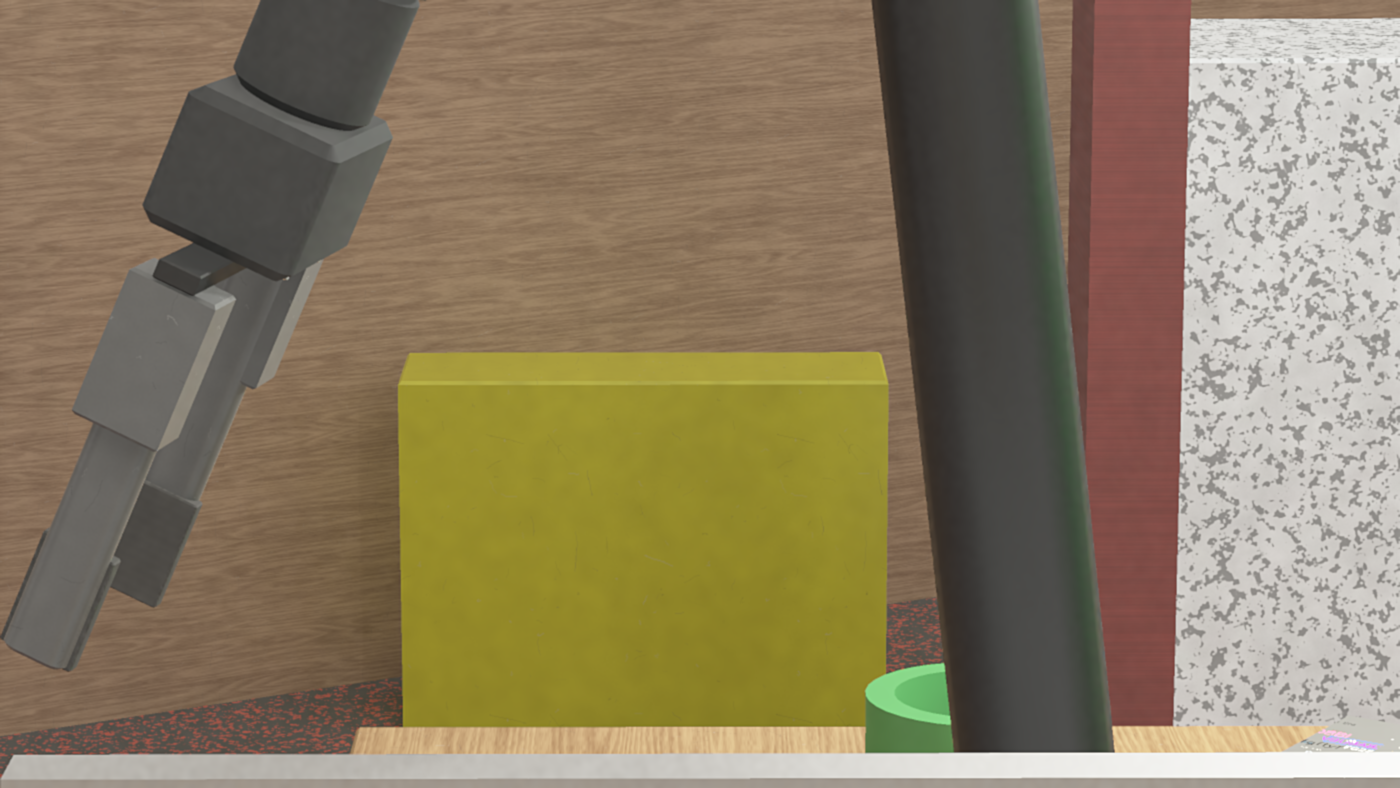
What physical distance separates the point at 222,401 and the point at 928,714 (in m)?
0.615

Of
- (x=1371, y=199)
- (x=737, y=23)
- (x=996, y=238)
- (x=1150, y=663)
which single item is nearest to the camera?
(x=996, y=238)

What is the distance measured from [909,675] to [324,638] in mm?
3439

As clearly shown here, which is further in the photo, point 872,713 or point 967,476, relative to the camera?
point 872,713

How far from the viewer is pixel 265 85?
3.676 ft

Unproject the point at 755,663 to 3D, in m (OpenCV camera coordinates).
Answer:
(0.068, 0.331, 4.998)

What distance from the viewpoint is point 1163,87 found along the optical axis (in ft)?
10.035

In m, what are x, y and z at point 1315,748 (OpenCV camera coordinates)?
(0.272, 0.157, 1.803)

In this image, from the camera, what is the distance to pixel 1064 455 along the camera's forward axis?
3.668 feet

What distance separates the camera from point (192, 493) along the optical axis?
1.207 metres

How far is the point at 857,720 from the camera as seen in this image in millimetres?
5014

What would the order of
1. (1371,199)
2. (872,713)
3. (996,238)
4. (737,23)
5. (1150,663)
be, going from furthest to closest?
(737,23)
(1371,199)
(1150,663)
(872,713)
(996,238)

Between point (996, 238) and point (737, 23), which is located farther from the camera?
point (737, 23)

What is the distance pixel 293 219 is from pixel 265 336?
9.1 cm

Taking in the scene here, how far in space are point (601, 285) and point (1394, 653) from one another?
1.557 meters

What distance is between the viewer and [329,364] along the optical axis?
512.9 cm

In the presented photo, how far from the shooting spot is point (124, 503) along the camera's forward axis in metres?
1.120

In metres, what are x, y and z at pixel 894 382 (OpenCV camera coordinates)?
(0.265, -0.016, 5.556)

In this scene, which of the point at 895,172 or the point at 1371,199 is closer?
the point at 895,172

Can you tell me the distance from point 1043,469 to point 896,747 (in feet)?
2.138

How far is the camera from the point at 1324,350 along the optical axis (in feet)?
13.040

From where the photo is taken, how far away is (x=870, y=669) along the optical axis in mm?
5000

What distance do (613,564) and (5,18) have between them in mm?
981
